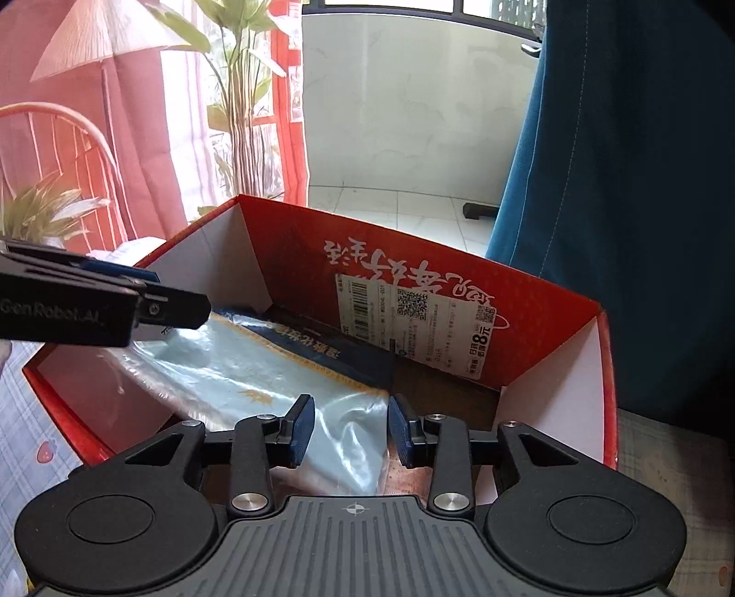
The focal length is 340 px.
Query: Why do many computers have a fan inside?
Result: The fan moves air over the hot parts to keep them from overheating.
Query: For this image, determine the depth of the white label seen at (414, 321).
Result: Close to 269 mm.
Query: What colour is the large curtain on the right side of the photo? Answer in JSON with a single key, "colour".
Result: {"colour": "dark blue"}
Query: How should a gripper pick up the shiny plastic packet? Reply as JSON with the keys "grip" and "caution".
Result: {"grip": "Pinch a loose edge or fold of the packet gently and lift it slowly", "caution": "Avoid squeezing hard or snagging the plastic, as it could tear"}
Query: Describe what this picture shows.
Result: A black gripper is held over an open box with a shiny plastic packet inside, in a room with curtains, a plant and a tiled floor in the background.
